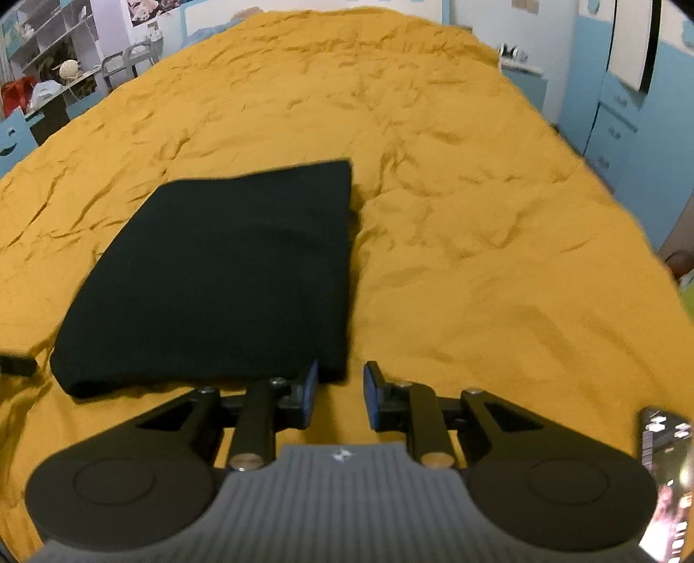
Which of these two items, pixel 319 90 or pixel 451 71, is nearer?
pixel 319 90

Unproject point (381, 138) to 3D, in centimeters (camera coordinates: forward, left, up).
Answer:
(38.0, -4.9, 19.5)

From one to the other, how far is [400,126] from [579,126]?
5.650 feet

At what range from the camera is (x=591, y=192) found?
295mm

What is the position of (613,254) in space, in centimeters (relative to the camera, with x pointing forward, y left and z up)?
(22.0, -24.9, 3.4)

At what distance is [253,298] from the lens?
0.200 metres

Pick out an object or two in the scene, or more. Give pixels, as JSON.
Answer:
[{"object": "phone", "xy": [664, 485]}, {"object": "desk", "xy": [67, 87]}]

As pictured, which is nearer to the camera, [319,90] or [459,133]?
[459,133]

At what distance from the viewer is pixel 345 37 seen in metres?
0.949

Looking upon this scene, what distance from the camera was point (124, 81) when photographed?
1.348 metres

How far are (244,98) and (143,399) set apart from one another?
674mm

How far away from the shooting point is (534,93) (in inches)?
44.85

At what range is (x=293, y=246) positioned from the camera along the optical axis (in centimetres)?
20.1

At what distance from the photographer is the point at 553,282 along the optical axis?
0.206m

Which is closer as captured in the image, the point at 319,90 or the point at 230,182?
the point at 230,182

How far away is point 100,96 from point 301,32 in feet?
4.512

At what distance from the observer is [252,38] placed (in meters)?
1.019

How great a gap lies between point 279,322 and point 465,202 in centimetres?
21.1
